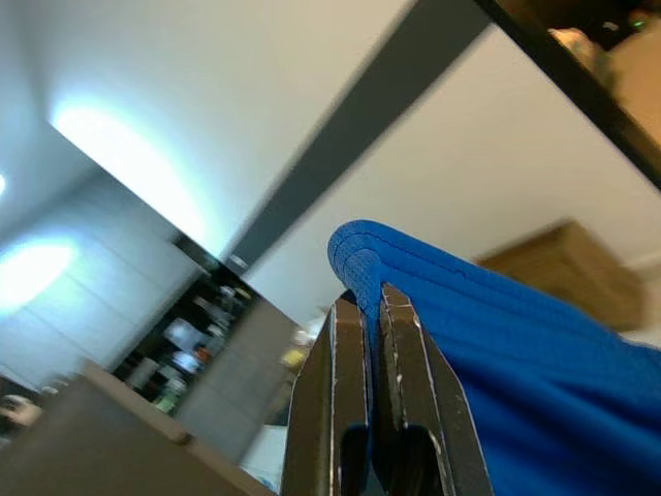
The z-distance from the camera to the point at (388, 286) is 9.6 cm.
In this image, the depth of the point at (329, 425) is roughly 6.6 cm.
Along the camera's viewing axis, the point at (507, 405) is 11.3 cm out.
